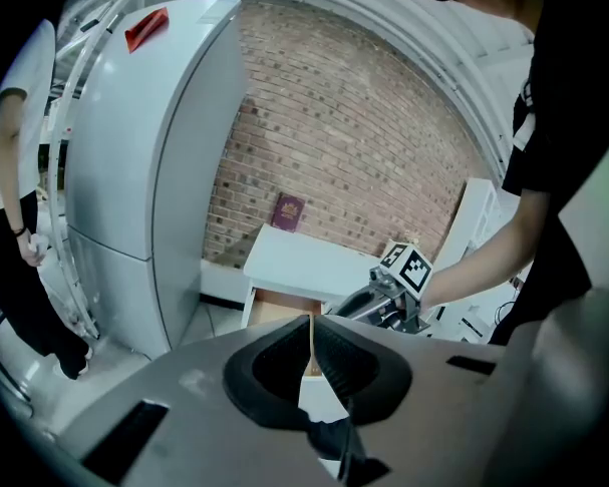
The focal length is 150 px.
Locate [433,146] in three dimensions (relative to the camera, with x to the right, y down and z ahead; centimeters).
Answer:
(112.1, -84.6, 93.8)

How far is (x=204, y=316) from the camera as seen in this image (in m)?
0.906

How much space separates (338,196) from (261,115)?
2.278 feet

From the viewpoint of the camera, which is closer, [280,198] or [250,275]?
[250,275]

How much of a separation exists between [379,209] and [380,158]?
1.229 ft

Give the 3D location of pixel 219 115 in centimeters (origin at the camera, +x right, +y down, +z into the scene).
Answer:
(-36.3, -54.0, 48.0)

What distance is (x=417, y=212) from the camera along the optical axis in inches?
44.95

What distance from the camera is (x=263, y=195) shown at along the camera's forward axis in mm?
886

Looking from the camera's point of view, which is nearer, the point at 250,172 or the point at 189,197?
the point at 189,197

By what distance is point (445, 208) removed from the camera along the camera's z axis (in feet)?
3.919

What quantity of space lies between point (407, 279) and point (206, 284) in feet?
3.927

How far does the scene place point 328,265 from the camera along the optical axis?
0.699 metres

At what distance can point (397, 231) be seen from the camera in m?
1.170

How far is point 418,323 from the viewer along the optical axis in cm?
22.1

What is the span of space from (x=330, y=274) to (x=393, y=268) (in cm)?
40.7

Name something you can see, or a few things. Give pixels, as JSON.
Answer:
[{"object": "tall grey cabinet", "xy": [149, 187]}]

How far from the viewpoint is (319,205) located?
3.189ft

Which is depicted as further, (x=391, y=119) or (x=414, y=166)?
(x=414, y=166)
